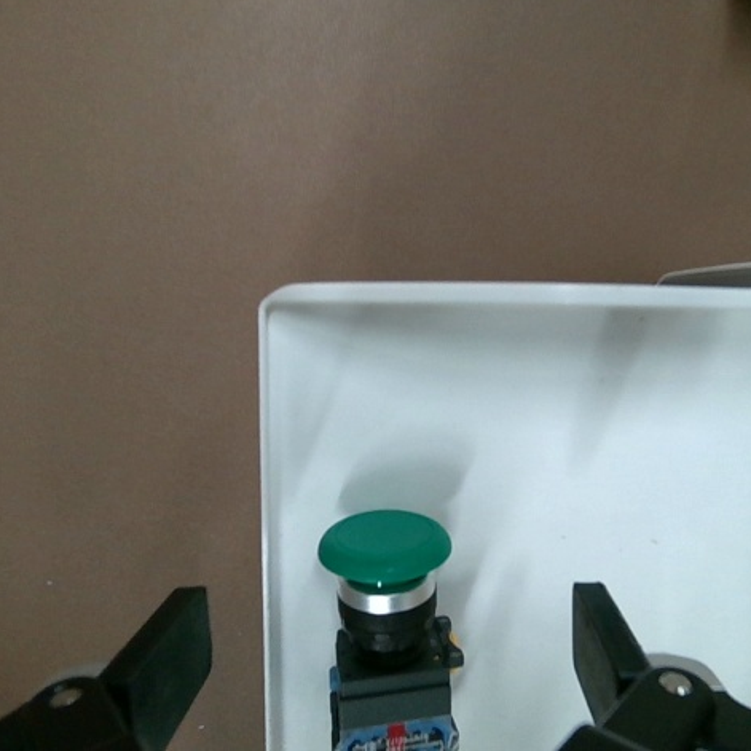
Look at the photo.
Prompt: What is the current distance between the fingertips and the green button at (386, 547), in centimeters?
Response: 1.4 centimeters

